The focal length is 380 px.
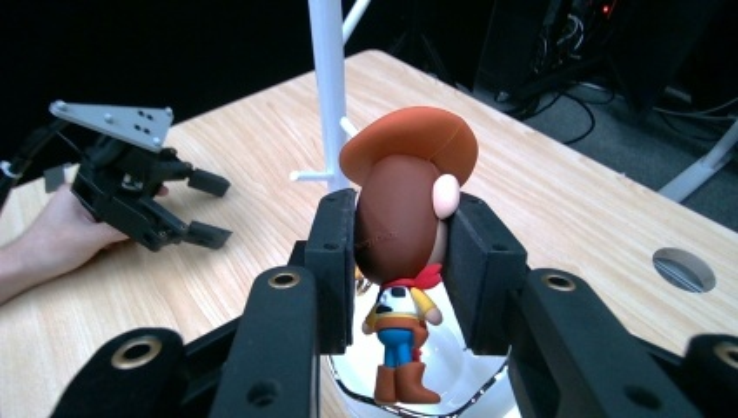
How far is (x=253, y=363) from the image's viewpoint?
0.05m

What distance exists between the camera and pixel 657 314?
316mm

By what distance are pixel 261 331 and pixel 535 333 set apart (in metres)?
0.05

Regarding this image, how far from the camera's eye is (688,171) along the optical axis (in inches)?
51.46

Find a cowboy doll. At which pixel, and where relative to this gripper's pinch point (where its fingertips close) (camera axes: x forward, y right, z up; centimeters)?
[404, 216], offset (-1.7, 0.0, 0.4)

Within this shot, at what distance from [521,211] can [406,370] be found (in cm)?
34.6

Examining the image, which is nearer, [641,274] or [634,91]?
[641,274]

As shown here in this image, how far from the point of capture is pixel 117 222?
0.31m

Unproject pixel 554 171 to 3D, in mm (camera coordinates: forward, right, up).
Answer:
(438, 216, 43)

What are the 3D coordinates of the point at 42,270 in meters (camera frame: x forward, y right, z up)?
(0.323, -0.281, -0.054)

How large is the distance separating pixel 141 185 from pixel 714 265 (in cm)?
52.3

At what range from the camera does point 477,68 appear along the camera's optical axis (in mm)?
1548

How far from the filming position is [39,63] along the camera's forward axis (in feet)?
2.28

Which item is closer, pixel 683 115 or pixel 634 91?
pixel 634 91

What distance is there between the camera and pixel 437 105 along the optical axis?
0.54m

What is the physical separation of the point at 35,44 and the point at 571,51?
1761mm

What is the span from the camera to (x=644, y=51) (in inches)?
52.43

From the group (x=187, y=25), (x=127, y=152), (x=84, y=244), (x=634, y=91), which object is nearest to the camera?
(x=127, y=152)
